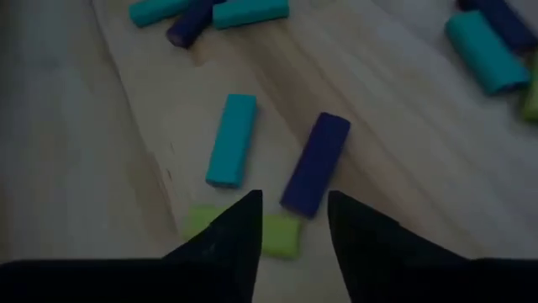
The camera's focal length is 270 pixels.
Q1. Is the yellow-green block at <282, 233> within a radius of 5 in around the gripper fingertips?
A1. Yes

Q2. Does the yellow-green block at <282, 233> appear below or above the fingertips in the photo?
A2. Below

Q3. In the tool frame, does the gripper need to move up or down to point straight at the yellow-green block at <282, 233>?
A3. Down

